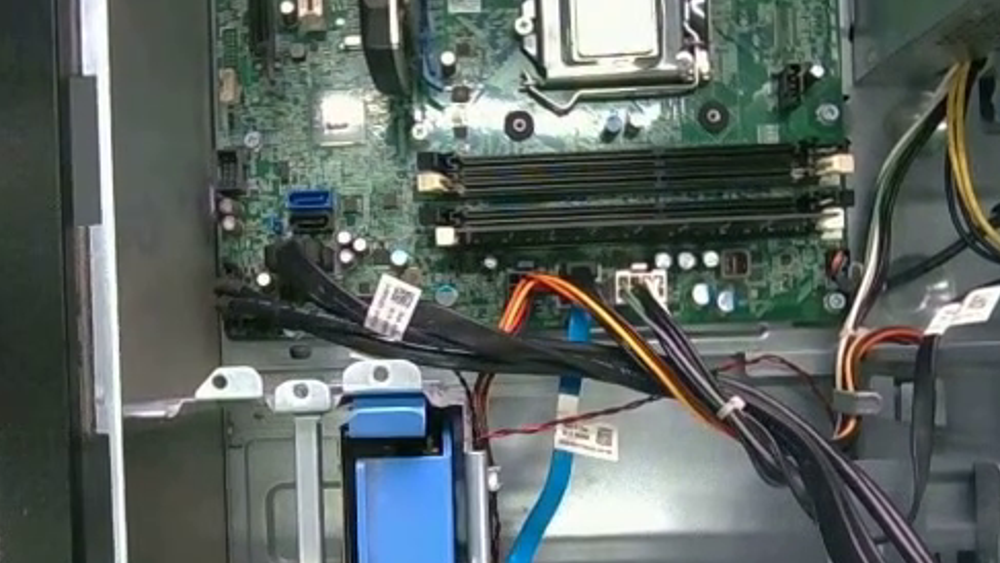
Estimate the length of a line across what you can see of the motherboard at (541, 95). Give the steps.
True size ≈ 24.5 cm
Edge pixels: (216, 95), (842, 95)
Apparent size = 842 - 216 = 626 px
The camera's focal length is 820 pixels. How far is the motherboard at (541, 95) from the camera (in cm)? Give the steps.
Distance from the camera = focal length × true size / apparent size = 820 × 24.5 / 626 = 32.1 cm
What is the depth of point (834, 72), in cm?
31.4
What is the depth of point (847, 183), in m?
0.319
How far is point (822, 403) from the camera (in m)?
0.320
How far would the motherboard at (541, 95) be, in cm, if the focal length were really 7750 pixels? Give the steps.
Distance from the camera = focal length × true size / apparent size = 7750 × 24.5 / 626 = 303.3 cm
